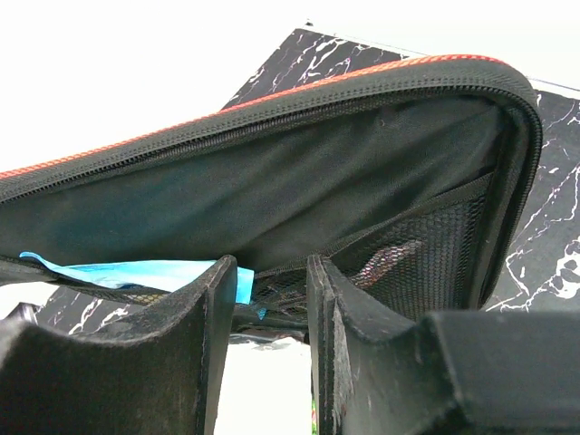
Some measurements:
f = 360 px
To be in line with the blue packet at pixel (x=168, y=275), the fingertips should slide 4.7 cm left.
